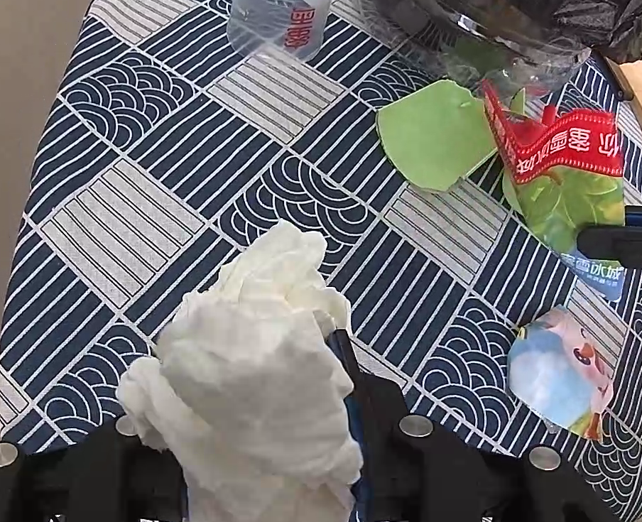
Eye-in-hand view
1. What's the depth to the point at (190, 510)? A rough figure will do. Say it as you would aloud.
eight centimetres
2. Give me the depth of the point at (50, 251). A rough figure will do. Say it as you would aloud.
twenty-two centimetres
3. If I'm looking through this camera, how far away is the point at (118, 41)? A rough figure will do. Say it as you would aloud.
twenty-eight centimetres
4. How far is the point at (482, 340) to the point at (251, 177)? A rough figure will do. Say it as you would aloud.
eighteen centimetres
